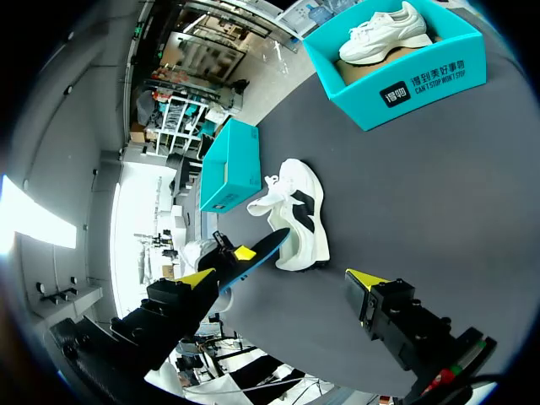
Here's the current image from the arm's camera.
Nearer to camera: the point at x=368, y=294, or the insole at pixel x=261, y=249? The point at x=368, y=294.
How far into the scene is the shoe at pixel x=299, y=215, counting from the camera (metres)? Approx. 0.387 metres.
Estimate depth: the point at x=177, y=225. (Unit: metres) Approx. 1.882 metres.
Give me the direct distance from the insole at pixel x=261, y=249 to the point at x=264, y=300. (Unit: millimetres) Approx. 346 millimetres.
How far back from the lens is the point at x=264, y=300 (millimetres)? Approx. 579 millimetres.
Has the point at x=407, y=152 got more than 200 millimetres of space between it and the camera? Yep.
